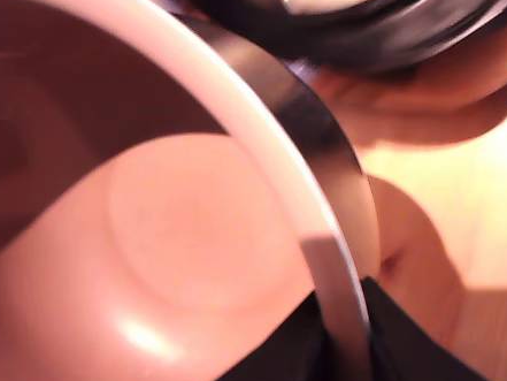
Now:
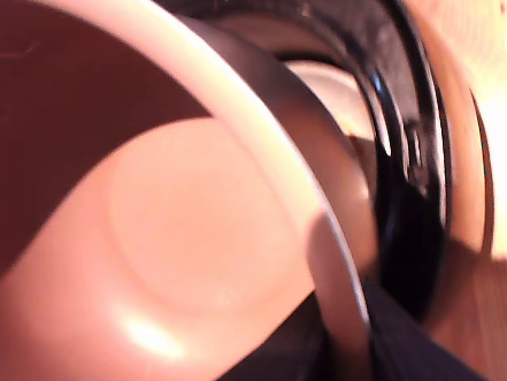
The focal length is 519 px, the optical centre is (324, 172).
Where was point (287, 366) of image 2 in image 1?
on the gripper
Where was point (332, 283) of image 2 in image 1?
moved
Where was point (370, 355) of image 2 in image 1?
on the gripper
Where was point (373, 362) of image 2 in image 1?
on the gripper
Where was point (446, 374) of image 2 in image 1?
on the gripper
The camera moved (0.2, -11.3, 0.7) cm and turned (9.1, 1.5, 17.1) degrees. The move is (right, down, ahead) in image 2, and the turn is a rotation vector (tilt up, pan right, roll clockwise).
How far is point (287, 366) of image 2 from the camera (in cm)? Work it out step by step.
In image 1: it moves with the camera, so can't triangulate
Estimated depth ≈ 8.8 cm
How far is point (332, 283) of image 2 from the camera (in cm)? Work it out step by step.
In image 1: it moved, so can't triangulate
Estimated depth ≈ 9.7 cm
